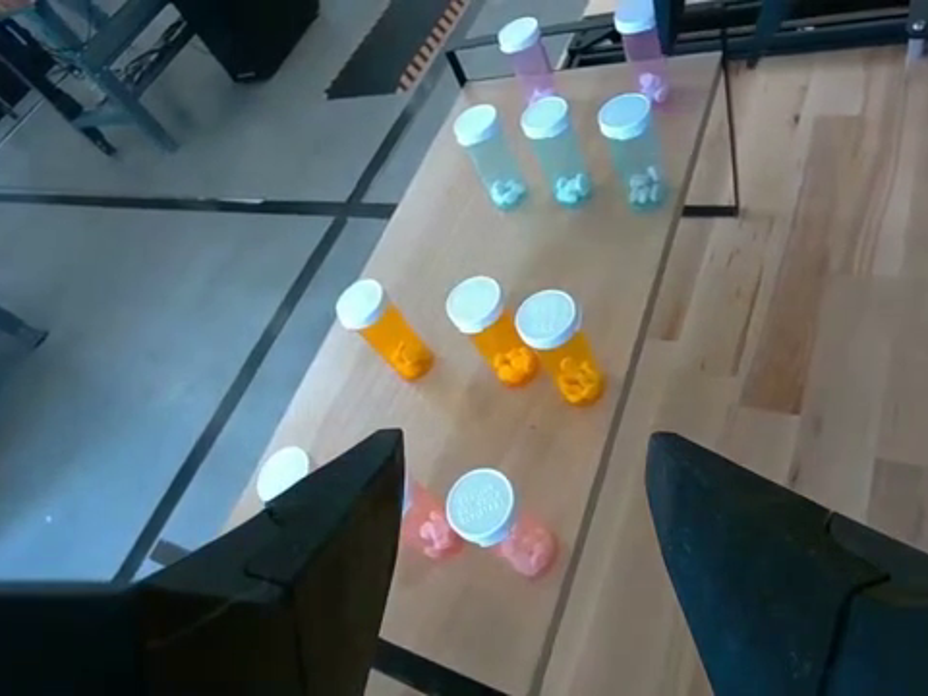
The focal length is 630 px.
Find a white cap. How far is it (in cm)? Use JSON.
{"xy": [482, 493], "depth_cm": 23.0}
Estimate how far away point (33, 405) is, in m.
2.406
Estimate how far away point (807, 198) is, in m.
0.498
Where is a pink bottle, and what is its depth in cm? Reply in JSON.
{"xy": [521, 45], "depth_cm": 39.7}
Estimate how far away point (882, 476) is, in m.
0.369
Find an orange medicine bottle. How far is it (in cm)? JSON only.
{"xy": [370, 316], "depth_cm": 31.2}
